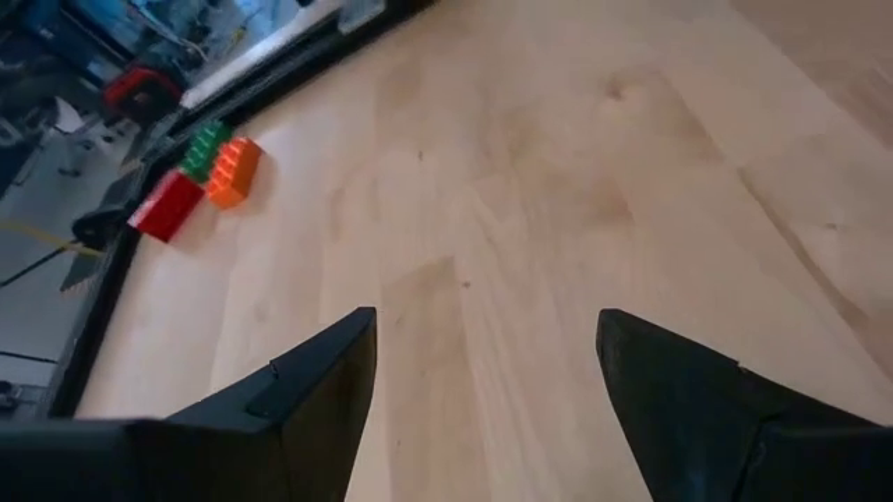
- Tell the distance of the fingers tips to the orange block.
A) 16.9 cm B) 35.6 cm
- B
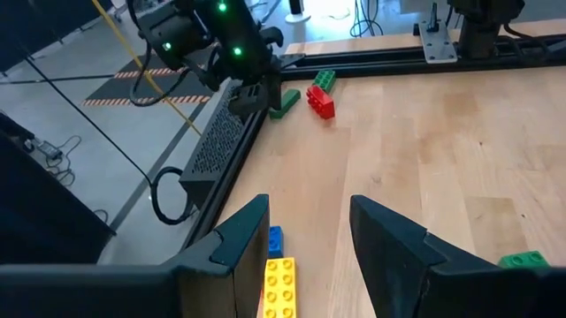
- Tell the distance of the fingers tips to the green block @ column 529, row 260.
A) 26.5 cm B) 57.4 cm
- A
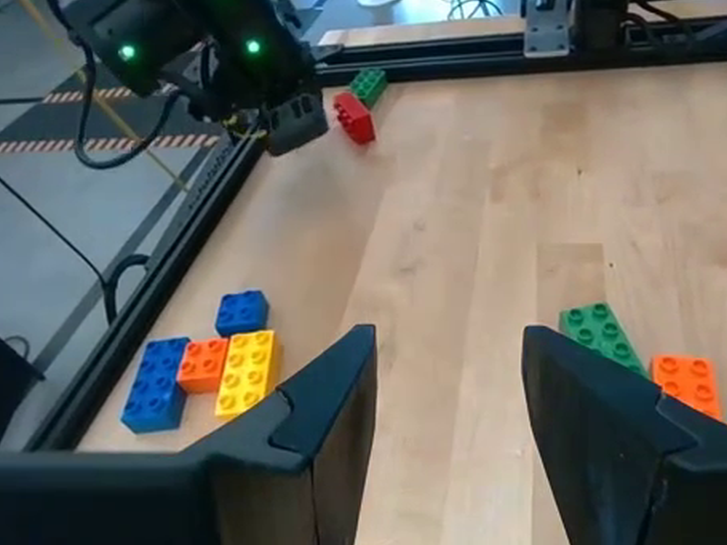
- Tell the distance of the fingers tips to the orange block @ column 681, row 373.
A) 23.8 cm B) 16.8 cm
- A
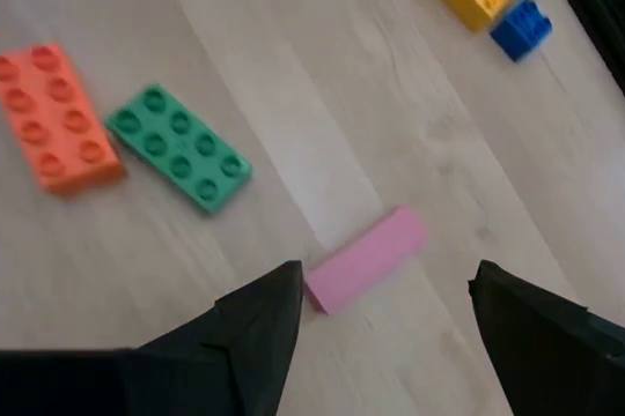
- Tell the distance of the fingers tips to the orange brick @ column 34, row 80.
A) 10.8 cm B) 18.1 cm
- B
